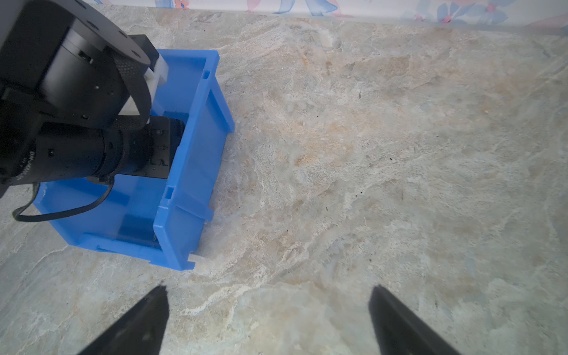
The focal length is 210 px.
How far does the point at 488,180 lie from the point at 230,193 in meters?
0.347

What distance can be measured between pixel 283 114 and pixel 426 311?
0.998 ft

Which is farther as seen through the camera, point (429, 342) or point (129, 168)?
point (129, 168)

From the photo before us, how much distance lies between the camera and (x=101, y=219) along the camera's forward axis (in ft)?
0.906

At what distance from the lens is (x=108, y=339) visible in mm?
62

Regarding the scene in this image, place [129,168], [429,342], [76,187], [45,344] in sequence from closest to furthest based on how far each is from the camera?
[429,342] < [129,168] < [76,187] < [45,344]

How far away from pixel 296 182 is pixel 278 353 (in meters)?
0.194

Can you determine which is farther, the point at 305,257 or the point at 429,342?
the point at 305,257

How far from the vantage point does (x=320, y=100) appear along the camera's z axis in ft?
1.161

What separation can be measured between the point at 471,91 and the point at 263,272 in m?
0.396

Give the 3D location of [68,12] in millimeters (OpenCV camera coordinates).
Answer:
(-115, -83, 107)

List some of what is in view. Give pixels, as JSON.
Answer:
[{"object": "bin", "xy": [192, 170]}]

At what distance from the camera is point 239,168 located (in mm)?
325

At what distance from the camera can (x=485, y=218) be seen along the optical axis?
0.916 feet

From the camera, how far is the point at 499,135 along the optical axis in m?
0.313

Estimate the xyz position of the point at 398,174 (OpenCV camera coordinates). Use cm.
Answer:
(15.7, -0.4, 30.5)

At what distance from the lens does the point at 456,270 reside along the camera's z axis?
10.35 inches

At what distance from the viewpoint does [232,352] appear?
25.0cm
